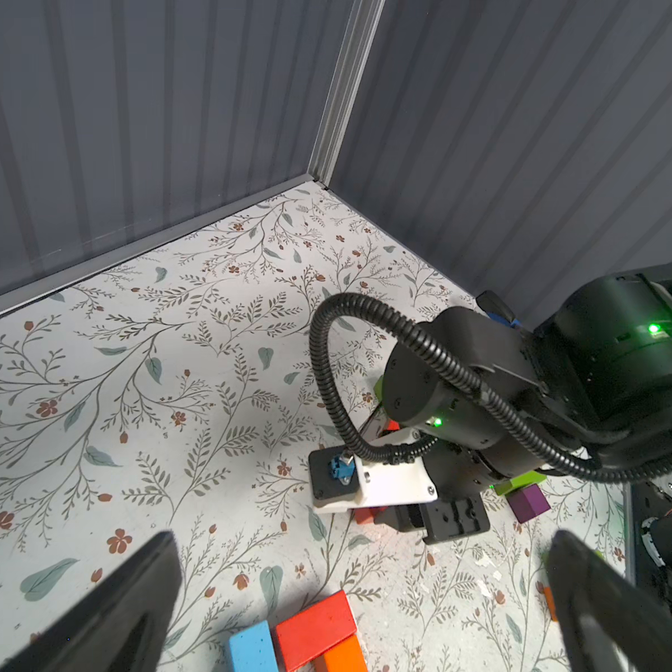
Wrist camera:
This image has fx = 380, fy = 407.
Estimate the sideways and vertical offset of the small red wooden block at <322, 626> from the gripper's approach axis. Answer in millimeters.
29 mm to the left and 225 mm down
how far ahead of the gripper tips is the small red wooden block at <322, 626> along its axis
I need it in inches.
About 3.9 in
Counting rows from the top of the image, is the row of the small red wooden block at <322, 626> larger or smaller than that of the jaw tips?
Larger
